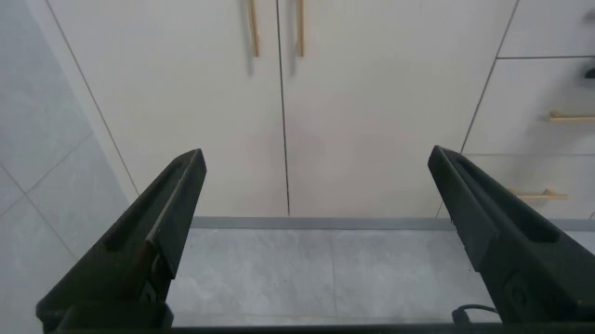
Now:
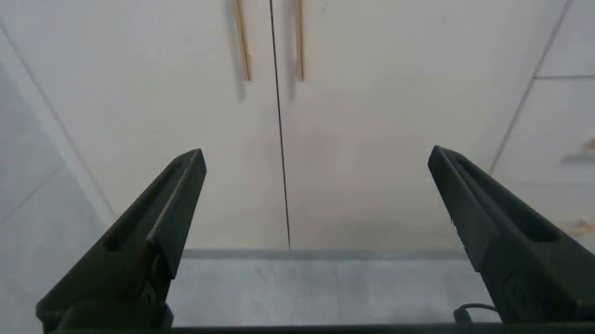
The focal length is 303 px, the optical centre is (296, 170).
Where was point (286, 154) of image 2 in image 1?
[287, 124]
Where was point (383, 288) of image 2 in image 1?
[373, 253]
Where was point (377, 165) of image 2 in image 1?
[366, 135]
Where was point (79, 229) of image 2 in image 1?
[103, 192]
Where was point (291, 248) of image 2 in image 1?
[290, 215]
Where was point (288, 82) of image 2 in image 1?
[290, 59]
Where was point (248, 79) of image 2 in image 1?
[256, 55]
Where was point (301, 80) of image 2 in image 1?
[301, 57]
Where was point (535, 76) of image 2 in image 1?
[497, 57]
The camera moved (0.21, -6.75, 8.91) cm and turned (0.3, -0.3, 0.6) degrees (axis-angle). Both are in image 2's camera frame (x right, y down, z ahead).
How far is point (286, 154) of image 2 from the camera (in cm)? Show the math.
Match in image 1: (287, 124)
Lens distortion: small
Corrected for the turn = (287, 124) rotated by (-0.3, 0.3, -0.6) degrees = (288, 126)
Parallax in y = 126 - 154 = -28 px
Pixels from centre = 126 - 170 = -44 px
Depth = (focal length * move down - pixels from centre * move ahead) / parallax = (303 * (-6.75) - (-44) * 8.91) / (-28) = (-2045.25 - (-392.04)) / (-28) = -1653.21 / (-28) = 59.0 cm
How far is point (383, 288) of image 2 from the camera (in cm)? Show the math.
Match in image 1: (373, 253)
Lens distortion: small
Corrected for the turn = (373, 253) rotated by (-0.3, 0.3, -0.6) degrees = (376, 254)
Parallax in y = 254 - 288 = -34 px
Pixels from centre = 254 - 170 = 84 px
Depth = (focal length * move down - pixels from centre * move ahead) / parallax = (303 * (-6.75) - 84 * 8.91) / (-34) = (-2045.25 - 748.44) / (-34) = -2793.69 / (-34) = 82.2 cm
